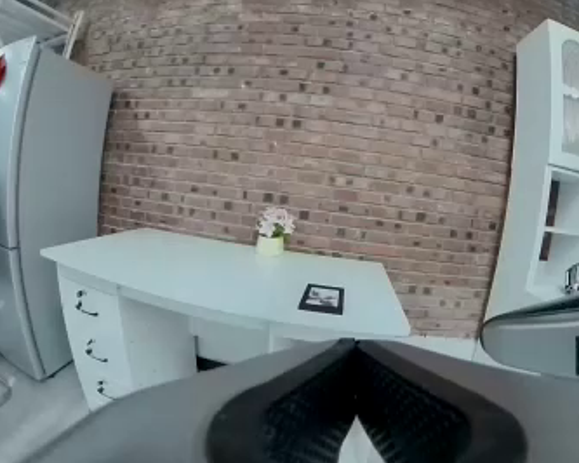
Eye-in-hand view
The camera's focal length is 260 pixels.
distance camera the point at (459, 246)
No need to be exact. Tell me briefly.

105 centimeters from the camera.

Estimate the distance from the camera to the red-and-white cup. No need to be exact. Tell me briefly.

I can't see the red-and-white cup here.

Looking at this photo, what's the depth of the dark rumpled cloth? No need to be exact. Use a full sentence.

I don't see the dark rumpled cloth anywhere in the frame.

